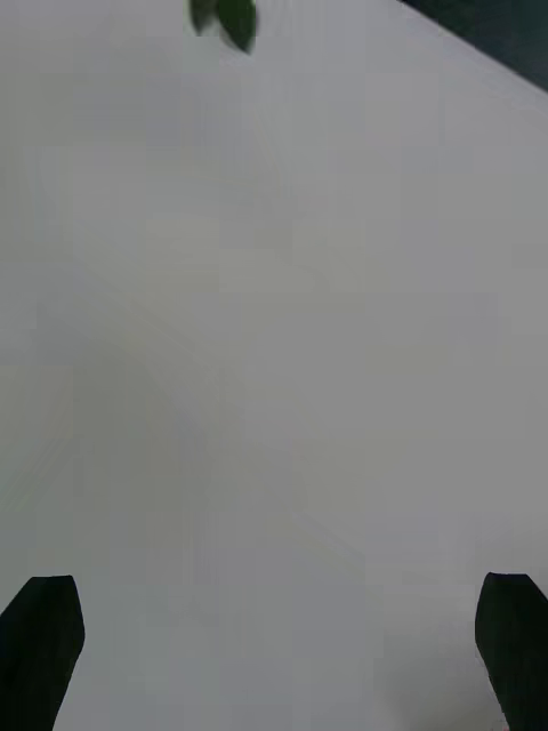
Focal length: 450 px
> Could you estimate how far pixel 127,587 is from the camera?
36.1 cm.
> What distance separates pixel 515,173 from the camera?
34.7 cm.
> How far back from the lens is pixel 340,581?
31.9 cm.
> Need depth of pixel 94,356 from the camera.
41.5 cm.
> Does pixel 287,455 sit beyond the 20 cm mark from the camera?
Yes.
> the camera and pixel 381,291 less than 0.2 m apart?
No.
